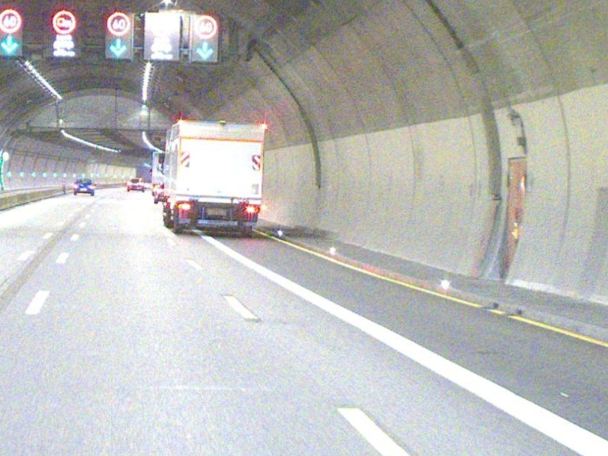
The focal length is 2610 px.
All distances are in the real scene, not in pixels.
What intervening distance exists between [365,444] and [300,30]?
198ft

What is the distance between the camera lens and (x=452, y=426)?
16.8m

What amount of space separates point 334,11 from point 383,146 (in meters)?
8.05

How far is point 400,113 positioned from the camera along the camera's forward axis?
2588 inches

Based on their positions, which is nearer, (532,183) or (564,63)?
(564,63)

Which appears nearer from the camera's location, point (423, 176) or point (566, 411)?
point (566, 411)

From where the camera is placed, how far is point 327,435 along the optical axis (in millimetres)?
15912

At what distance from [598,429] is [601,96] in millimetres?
21629

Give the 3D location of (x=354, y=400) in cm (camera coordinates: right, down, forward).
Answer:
(35, 122, 1859)

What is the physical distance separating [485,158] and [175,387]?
107 ft

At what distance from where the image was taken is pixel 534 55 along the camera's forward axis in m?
42.5

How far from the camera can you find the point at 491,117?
1952 inches

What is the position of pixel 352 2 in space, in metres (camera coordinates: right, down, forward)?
(1.10, -5.13, 60.10)

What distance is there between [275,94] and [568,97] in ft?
118

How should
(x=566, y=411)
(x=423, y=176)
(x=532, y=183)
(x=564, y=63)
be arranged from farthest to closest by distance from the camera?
(x=423, y=176), (x=532, y=183), (x=564, y=63), (x=566, y=411)

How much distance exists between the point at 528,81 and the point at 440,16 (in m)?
5.80

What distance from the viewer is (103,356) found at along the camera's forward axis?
2222 centimetres

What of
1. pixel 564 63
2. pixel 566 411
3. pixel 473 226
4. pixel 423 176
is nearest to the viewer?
pixel 566 411

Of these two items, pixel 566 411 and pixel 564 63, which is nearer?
pixel 566 411

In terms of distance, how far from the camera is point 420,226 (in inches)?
2417

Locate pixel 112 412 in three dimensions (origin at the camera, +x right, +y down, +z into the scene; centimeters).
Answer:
(-125, 121, 1709)

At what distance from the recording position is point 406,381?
809 inches

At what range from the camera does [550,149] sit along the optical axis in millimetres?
43358
